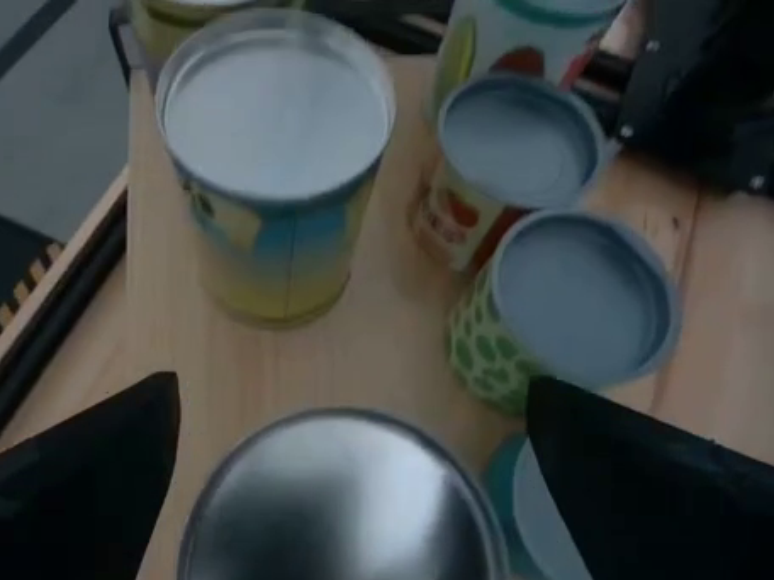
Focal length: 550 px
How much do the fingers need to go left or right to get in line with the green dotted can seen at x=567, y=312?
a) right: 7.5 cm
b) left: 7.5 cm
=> a
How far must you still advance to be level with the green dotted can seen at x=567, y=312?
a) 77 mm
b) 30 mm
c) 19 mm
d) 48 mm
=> a
